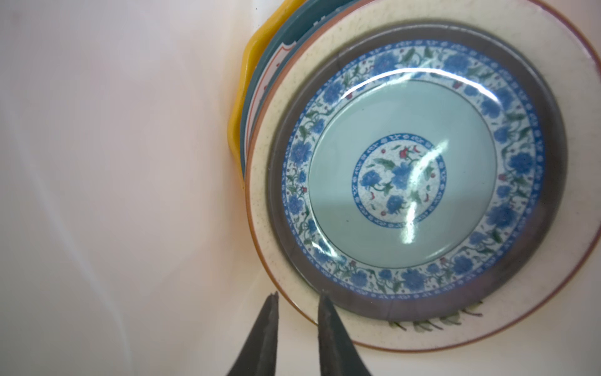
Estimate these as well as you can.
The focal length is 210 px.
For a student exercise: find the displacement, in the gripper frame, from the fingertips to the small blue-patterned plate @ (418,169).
7.2 centimeters right, then 3.9 centimeters up, then 5.5 centimeters forward
